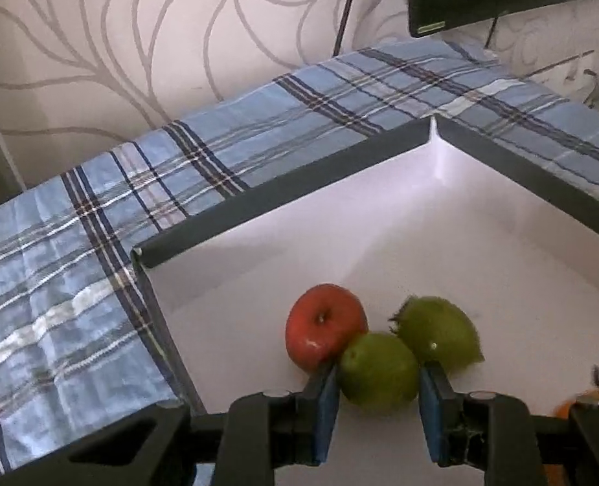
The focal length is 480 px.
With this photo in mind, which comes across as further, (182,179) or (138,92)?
(138,92)

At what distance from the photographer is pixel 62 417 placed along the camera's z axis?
19.4 centimetres

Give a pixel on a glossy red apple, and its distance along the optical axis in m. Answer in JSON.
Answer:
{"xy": [326, 325], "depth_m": 0.160}

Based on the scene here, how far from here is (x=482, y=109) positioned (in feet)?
1.07

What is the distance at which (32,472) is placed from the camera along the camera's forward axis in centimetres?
6.9

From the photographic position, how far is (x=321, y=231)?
0.24 m

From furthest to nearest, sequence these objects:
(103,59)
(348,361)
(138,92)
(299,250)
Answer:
(138,92), (103,59), (299,250), (348,361)

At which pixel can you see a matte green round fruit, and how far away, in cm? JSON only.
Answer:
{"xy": [379, 371], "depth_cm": 13.9}

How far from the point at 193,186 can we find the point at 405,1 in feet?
1.42

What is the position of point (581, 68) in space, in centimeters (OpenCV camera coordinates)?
(59.4, -39.0, 87.4)

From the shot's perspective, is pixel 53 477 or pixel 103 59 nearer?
pixel 53 477

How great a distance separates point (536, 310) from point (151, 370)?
0.17 metres

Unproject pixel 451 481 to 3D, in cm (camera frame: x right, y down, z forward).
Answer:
(4.9, 8.0, 14.2)

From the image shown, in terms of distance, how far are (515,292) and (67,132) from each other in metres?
0.43

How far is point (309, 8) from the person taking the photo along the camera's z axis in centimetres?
51.7

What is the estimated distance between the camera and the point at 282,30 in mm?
517

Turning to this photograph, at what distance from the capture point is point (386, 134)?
9.70 inches

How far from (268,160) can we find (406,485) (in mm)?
228

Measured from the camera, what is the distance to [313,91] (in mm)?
376
